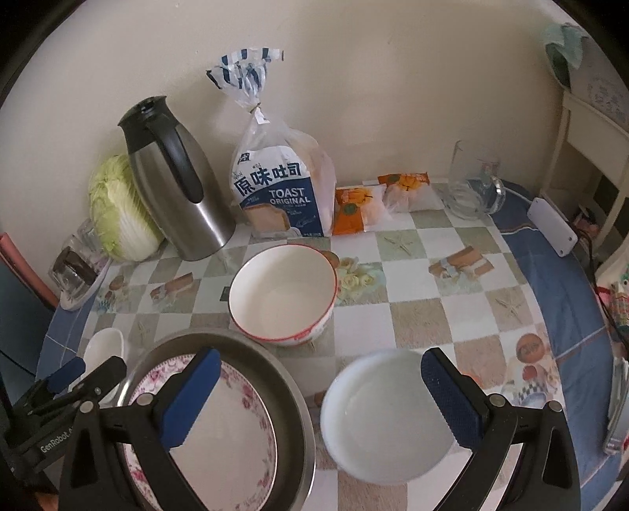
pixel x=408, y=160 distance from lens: 0.398m
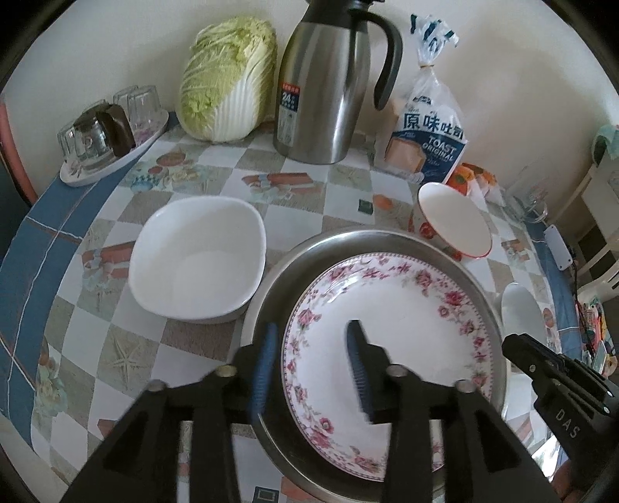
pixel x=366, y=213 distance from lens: 0.292m
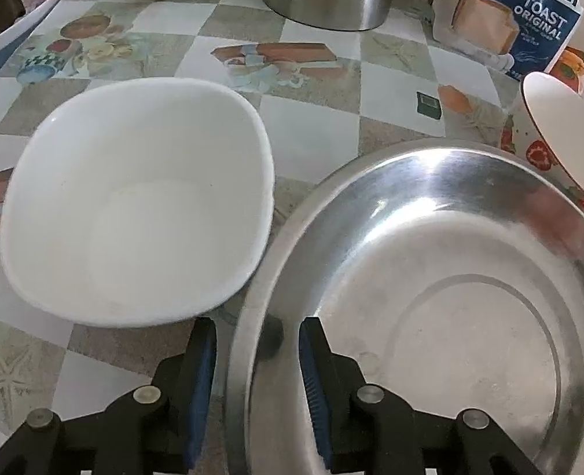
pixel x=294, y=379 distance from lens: 0.130m
